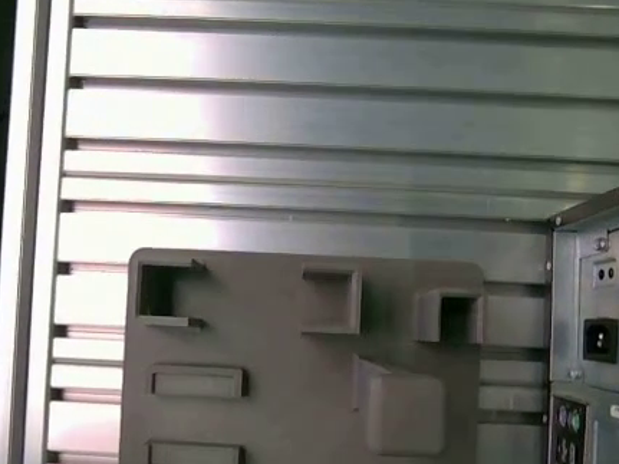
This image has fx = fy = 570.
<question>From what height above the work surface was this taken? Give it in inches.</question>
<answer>13.9</answer>
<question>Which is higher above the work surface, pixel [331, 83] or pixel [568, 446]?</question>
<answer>pixel [568, 446]</answer>
